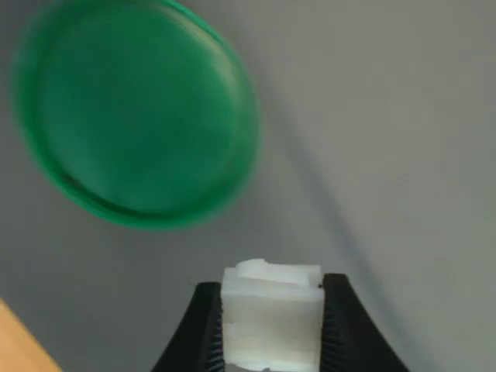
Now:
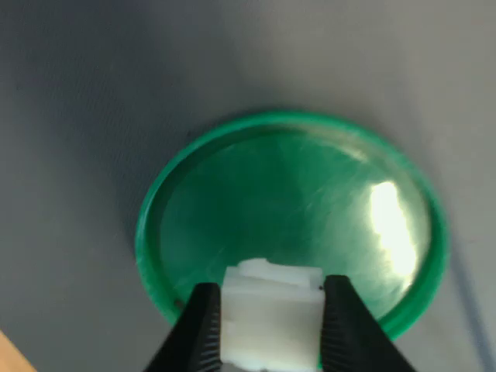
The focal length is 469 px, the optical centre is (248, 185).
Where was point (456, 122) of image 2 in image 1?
out of view
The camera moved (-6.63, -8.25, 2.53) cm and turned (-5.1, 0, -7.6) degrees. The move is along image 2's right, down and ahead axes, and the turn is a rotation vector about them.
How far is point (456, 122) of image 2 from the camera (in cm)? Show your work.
Match in image 1: out of view, so can't triangulate
Depth by eye: about 12.4 cm
